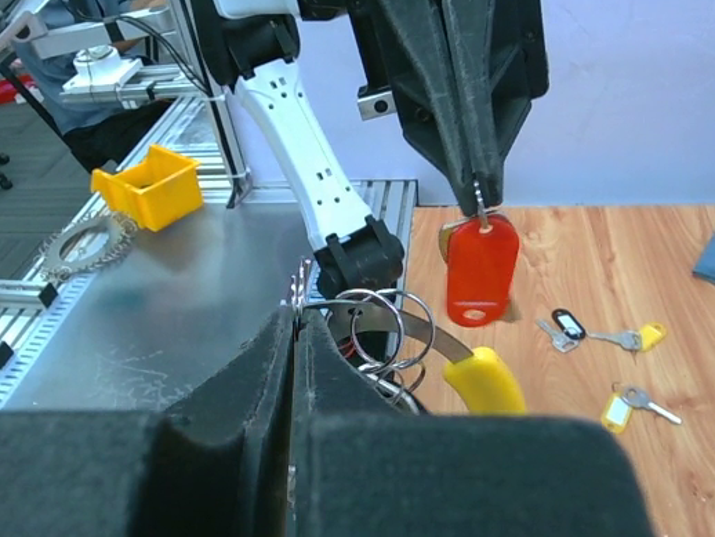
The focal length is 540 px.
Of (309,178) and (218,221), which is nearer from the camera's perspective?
(309,178)

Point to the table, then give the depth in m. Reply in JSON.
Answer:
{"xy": [602, 256], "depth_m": 0.708}

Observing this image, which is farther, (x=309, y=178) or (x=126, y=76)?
(x=126, y=76)

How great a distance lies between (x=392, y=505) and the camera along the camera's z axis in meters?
0.031

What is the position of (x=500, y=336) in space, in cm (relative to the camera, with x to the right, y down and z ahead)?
(16.3, 7.7, 63.1)

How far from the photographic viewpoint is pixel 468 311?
184 mm

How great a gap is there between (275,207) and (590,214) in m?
0.471

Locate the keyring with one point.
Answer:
(370,325)

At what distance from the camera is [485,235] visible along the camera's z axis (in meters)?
0.169

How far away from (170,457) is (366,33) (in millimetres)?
213

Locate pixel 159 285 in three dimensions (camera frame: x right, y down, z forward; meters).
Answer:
(-0.286, 0.024, 0.758)

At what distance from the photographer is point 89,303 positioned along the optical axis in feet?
2.452

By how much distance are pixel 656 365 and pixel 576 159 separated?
1.134 ft

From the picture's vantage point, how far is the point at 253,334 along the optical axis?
2.202 feet

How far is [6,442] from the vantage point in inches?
1.24

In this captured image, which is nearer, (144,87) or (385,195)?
(385,195)

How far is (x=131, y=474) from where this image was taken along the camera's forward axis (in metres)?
0.031

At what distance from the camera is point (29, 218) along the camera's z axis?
2.573 m

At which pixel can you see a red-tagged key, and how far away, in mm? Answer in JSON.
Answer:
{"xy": [482, 269], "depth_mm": 176}

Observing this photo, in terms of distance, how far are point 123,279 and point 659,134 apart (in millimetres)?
791
